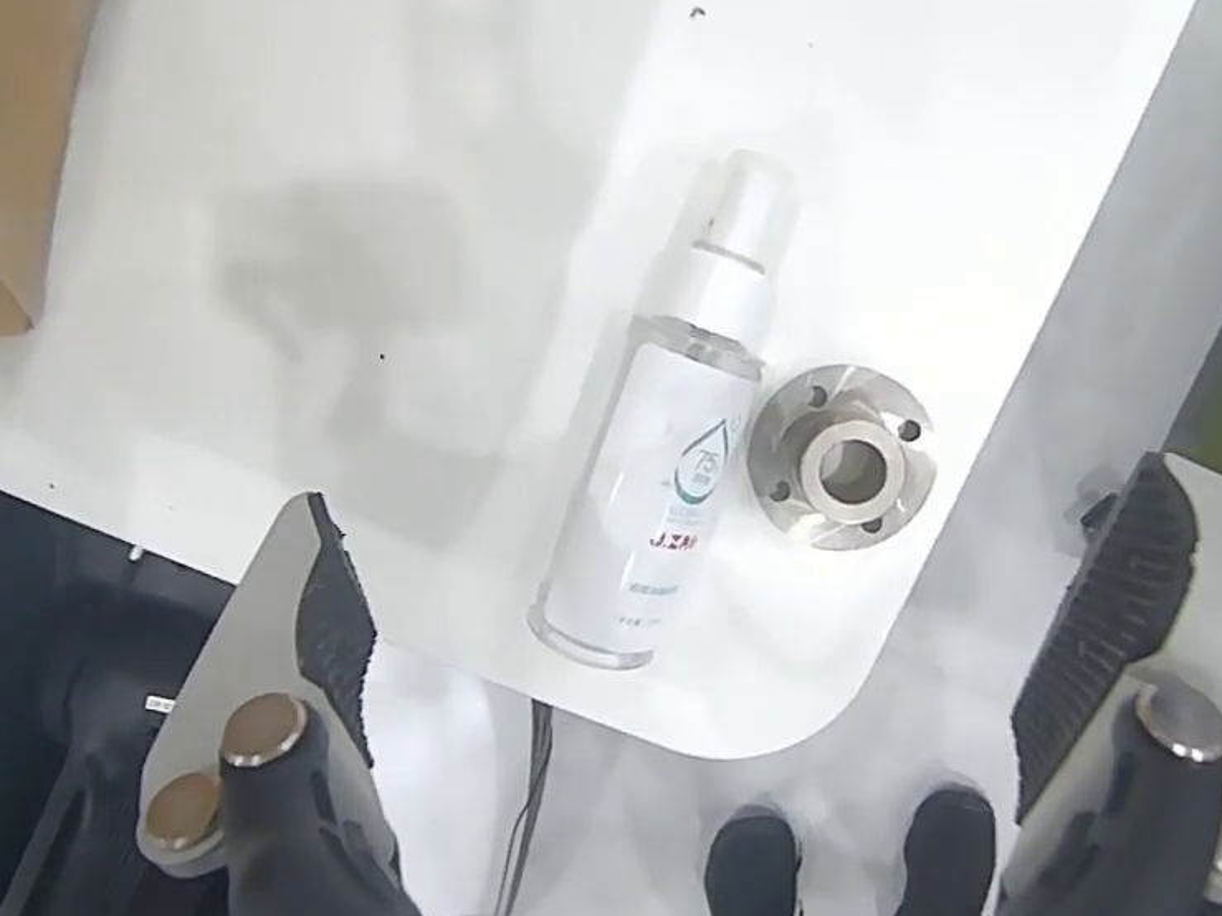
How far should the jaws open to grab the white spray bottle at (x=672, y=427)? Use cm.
roughly 4.1 cm

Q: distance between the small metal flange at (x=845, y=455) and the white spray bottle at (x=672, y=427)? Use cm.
roughly 5.2 cm

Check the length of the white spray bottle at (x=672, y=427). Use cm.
roughly 15.6 cm

